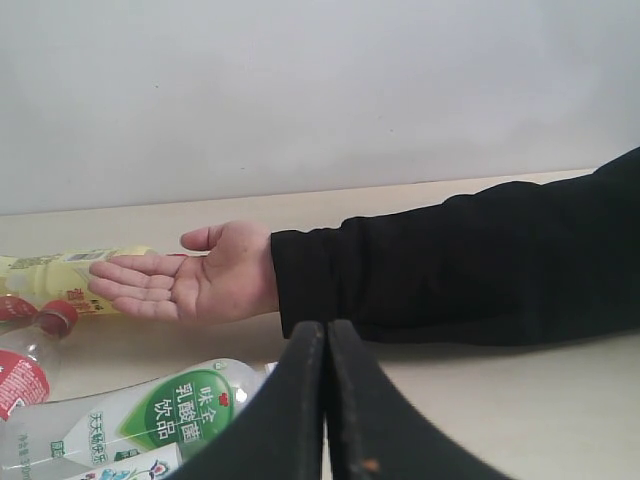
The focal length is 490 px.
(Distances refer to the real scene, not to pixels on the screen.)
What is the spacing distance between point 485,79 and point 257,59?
11.27 inches

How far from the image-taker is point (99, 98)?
0.632 metres

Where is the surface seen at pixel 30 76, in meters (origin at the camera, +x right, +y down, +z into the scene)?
(-0.356, -0.178, 0.615)

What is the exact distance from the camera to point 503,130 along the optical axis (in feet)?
2.173

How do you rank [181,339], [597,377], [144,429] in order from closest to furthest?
[144,429]
[597,377]
[181,339]

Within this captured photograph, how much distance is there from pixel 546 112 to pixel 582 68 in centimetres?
6.4

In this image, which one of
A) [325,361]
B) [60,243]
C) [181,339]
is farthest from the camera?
[60,243]

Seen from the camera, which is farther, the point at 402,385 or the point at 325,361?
the point at 402,385

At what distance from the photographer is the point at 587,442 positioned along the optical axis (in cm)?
32.3

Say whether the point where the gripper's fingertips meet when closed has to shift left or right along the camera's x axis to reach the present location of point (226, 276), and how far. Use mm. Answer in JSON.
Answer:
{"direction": "left", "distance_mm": 70}

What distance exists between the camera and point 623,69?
620 millimetres

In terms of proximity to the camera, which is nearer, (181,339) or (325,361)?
(325,361)

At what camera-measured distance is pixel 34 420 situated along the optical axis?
0.284m

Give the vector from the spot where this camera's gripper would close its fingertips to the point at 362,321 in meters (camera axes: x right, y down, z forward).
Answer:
(0.030, 0.039, 0.236)

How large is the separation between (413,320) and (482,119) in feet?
1.287

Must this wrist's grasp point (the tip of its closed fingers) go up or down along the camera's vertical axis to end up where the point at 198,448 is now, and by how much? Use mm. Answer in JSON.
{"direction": "down", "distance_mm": 95}

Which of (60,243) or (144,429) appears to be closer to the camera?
(144,429)

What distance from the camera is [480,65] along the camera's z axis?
0.615 m

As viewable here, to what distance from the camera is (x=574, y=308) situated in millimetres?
335

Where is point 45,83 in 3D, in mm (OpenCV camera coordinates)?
(-340, -171, 621)

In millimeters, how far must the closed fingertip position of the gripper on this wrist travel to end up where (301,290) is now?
228

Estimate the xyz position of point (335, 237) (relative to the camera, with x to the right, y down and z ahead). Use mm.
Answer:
(12, 13, 360)

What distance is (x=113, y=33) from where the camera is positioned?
1.939ft

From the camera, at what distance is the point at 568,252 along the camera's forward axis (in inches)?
12.99

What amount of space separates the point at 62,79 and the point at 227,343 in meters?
0.416

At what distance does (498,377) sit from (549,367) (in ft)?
0.137

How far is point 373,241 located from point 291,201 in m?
0.339
